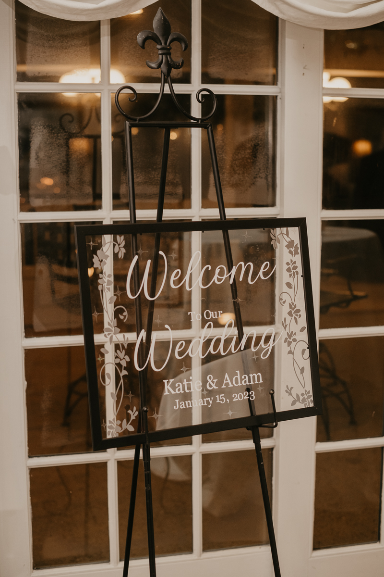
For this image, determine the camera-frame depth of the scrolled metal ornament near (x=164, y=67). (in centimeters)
Maybe 112.3 cm.
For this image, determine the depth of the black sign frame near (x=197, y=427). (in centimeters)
Maybe 110.9 cm.
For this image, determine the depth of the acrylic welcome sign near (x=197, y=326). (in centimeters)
Maybe 113.1 cm.
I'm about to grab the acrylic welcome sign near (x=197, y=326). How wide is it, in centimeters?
Probably around 51.5 cm.
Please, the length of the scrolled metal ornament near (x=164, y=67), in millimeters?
That's around 250 mm.
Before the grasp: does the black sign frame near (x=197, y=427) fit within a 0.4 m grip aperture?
No.
